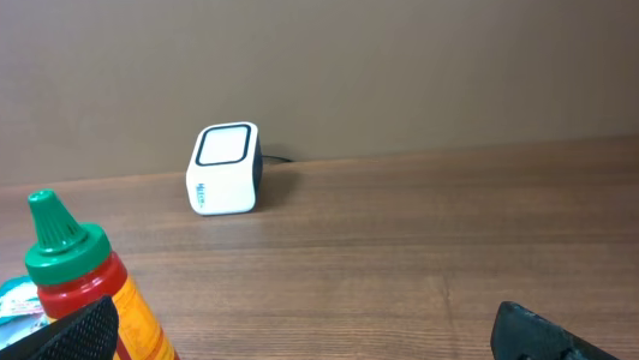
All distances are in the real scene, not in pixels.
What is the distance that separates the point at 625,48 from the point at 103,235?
65.5 cm

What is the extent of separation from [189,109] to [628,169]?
617mm

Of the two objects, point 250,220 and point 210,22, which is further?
point 210,22

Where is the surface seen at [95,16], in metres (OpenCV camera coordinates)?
(-0.331, -0.242, 0.558)

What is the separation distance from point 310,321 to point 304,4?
0.41 metres

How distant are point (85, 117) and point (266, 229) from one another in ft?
1.31

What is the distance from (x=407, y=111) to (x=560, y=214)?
9.86 inches

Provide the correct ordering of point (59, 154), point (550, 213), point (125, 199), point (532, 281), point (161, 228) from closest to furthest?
point (532, 281) < point (550, 213) < point (161, 228) < point (125, 199) < point (59, 154)

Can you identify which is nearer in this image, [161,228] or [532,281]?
[532,281]

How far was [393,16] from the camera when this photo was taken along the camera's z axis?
1.750 ft

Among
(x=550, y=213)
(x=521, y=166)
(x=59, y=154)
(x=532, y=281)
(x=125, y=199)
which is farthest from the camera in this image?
(x=59, y=154)

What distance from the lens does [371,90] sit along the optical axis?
0.58 metres

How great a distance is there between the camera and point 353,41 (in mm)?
552

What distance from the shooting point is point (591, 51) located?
538 millimetres

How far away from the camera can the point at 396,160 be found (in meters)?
0.60

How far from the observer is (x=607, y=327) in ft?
0.98

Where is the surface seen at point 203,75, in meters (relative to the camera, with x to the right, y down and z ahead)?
(-0.178, -0.161, 0.588)

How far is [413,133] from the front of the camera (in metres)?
0.61

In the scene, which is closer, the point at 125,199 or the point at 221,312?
the point at 221,312

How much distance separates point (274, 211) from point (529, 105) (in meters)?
0.40

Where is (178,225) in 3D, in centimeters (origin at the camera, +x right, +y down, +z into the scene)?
(-18.5, 5.9, 50.4)

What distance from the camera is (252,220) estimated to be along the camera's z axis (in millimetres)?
495

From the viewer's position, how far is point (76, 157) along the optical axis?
26.39 inches
